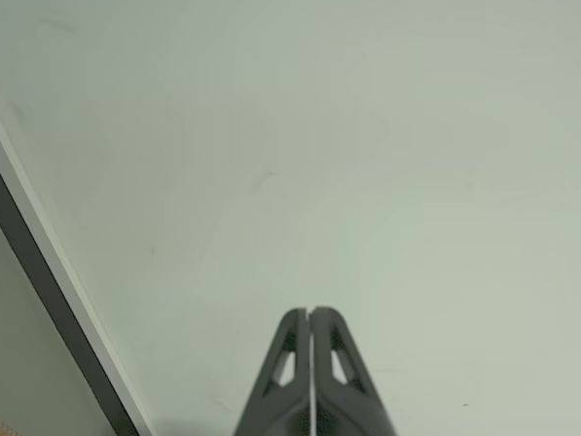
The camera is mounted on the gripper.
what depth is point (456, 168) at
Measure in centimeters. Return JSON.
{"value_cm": 57.1}

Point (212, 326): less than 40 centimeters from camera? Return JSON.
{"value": false}

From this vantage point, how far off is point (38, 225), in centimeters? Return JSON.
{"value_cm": 65.1}

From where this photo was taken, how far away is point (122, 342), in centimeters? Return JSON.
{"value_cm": 73.3}

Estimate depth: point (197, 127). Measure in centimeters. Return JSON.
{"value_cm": 58.5}

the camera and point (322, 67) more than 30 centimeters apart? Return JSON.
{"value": true}

